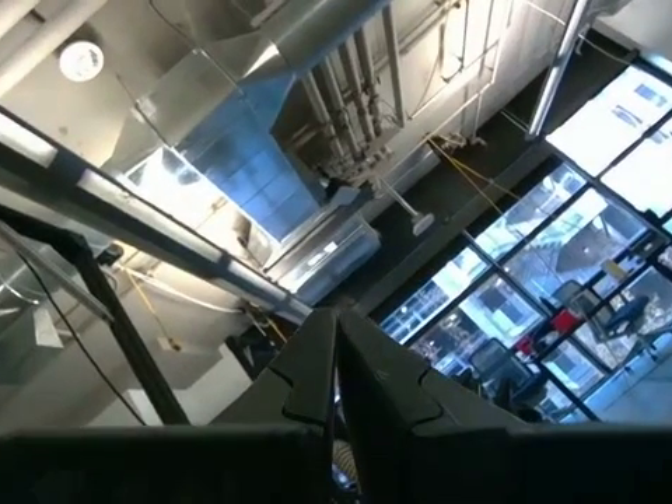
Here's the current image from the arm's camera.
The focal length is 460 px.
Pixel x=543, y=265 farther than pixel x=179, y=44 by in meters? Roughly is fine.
Pixel x=543, y=265 sits deeper in the scene than pixel x=179, y=44, by 2.3 metres.

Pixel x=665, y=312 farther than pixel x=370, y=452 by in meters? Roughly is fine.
Pixel x=665, y=312 sits deeper in the scene than pixel x=370, y=452, by 4.1 metres.

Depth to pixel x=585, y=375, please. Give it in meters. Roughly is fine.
Pixel x=585, y=375 has a depth from the camera of 4.2 metres.

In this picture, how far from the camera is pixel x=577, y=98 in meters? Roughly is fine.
In camera coordinates, pixel x=577, y=98 has a depth of 4.5 metres.

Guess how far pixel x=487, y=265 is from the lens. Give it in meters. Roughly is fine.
Pixel x=487, y=265 appears at a camera distance of 4.6 metres.

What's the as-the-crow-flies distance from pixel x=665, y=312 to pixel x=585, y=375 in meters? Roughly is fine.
Between pixel x=665, y=312 and pixel x=585, y=375, the distance is 0.9 metres.

